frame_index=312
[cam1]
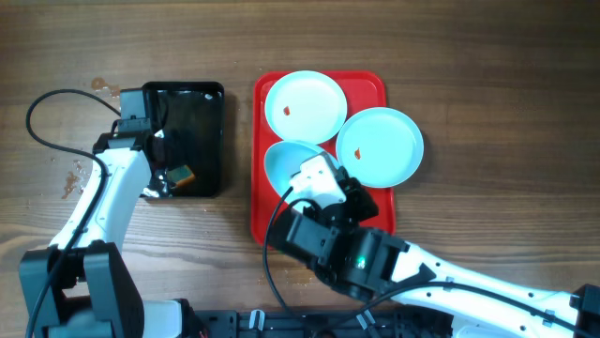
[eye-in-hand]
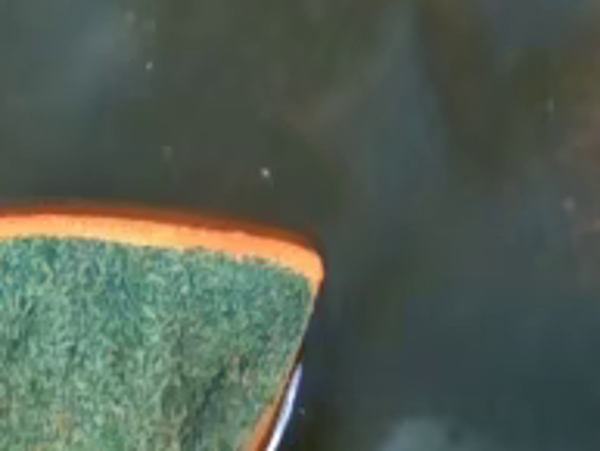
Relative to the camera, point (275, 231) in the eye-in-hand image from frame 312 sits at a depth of 157 mm.
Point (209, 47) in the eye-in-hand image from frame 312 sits 157 mm from the camera.
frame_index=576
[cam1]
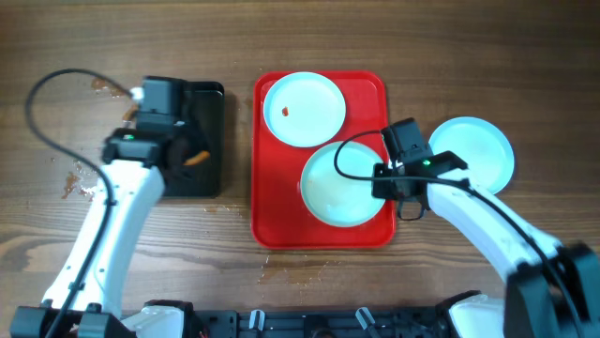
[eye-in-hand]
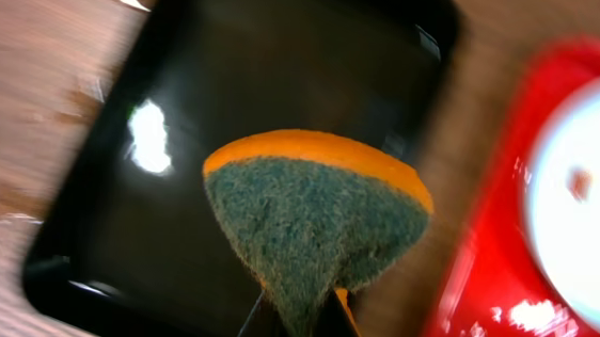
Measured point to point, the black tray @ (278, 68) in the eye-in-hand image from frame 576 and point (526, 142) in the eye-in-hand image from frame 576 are 190 mm apart.
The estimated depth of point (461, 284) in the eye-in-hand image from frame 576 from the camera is 247 mm.
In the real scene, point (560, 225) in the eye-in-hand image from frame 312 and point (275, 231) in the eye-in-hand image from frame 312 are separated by 44 mm, point to point.
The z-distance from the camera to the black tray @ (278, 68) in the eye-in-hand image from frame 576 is 244 mm.
